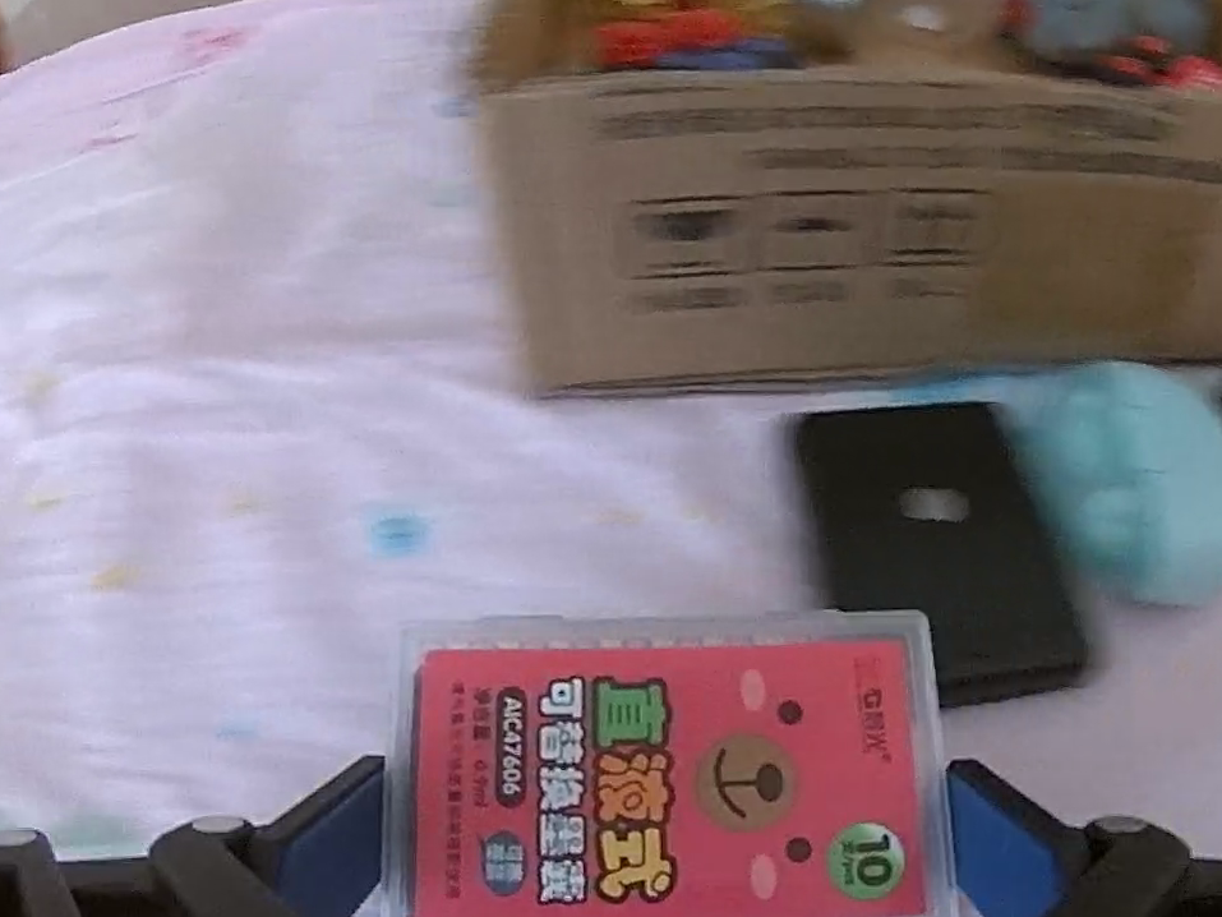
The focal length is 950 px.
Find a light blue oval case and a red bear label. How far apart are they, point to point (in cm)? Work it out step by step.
Light blue oval case: at (1146, 491), depth ≈ 16.6 cm
Red bear label: at (673, 789), depth ≈ 13.6 cm
Difference in the image plane ≈ 10.1 cm
Depth difference = 16.6 - 13.6 = 3.0 cm
Straight-line distance = sqrt(difference in the image plane^2 + depth difference^2) = sqrt(10.1^2 + 3.0^2) = 10.5 cm
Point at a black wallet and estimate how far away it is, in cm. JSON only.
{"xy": [941, 545], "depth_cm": 17.5}
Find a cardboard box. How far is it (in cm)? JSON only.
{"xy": [1001, 252], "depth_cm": 18.0}
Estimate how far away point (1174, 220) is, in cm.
17.3
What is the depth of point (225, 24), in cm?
33.9
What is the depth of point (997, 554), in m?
0.174
